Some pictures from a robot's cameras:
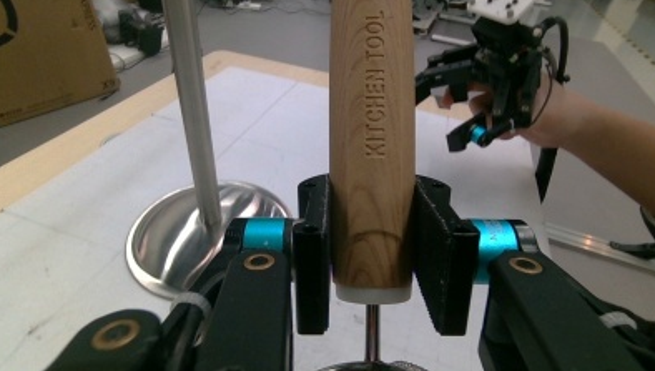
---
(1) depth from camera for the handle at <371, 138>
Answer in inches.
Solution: It's roughly 3.7 inches from the lens.
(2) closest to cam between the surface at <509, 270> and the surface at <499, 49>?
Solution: Pretty sure it's the surface at <509, 270>.
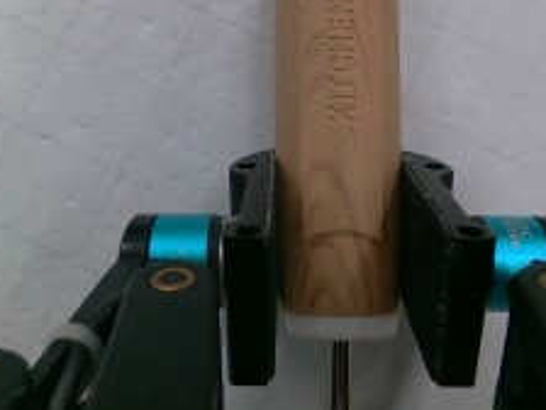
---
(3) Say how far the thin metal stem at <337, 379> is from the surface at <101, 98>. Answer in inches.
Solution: It comes to 2.9 inches.
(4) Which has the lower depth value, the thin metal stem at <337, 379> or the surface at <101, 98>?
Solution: the thin metal stem at <337, 379>
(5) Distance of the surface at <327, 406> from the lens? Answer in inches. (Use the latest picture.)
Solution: It's about 4.3 inches away.
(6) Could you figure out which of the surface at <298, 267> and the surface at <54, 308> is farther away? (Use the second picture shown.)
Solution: It would be the surface at <54, 308>.
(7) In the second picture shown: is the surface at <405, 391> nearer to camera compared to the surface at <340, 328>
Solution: No
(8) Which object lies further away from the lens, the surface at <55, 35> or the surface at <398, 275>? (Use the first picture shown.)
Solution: The surface at <55, 35>, by depth.
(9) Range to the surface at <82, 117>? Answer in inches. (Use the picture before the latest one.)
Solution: About 63.1 inches.
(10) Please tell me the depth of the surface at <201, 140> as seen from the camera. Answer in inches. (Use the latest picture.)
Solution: Around 4.4 inches.
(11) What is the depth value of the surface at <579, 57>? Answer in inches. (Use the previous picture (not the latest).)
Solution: I'd say 119.6 inches.
